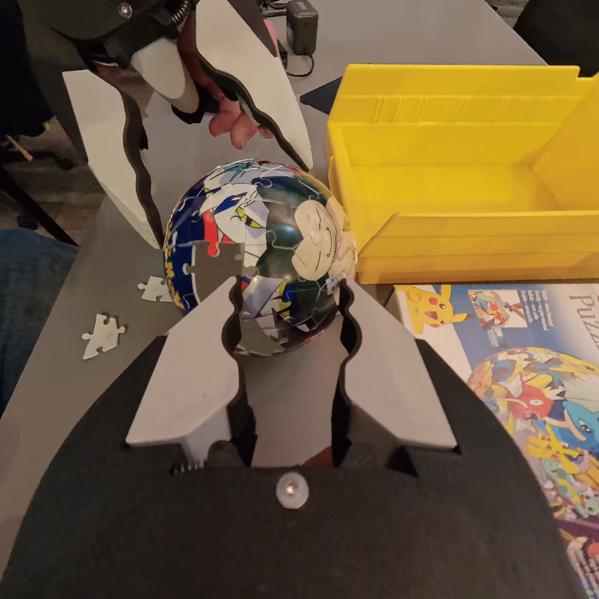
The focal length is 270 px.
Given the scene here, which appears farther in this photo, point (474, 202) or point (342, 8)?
point (342, 8)

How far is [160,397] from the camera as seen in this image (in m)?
0.069

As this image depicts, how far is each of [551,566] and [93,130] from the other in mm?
224

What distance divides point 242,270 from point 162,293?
158 millimetres

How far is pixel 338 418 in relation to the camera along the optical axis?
0.077 m

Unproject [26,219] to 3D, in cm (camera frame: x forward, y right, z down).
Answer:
(114.5, -119.6, -34.7)

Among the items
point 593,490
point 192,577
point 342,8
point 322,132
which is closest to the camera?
point 192,577

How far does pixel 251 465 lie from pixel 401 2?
1.075 meters

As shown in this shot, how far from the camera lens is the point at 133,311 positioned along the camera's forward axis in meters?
0.242

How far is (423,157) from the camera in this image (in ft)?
1.177

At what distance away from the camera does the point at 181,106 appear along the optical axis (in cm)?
19.8

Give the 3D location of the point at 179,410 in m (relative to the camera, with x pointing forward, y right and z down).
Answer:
(0.066, -0.030, 0.028)

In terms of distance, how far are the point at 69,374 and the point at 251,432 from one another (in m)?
0.156

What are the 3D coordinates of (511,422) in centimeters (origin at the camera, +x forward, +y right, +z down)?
(16.4, 12.7, 7.4)

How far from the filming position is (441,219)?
0.181 m

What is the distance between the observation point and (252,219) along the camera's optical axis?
0.131 m

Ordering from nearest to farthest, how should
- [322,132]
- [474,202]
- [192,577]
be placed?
[192,577]
[474,202]
[322,132]

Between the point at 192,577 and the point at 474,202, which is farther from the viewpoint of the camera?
the point at 474,202

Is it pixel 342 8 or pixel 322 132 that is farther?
pixel 342 8

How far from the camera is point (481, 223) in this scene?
7.40 inches

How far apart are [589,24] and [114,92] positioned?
1197 millimetres

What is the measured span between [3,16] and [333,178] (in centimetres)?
26.6

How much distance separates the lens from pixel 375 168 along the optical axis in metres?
0.361
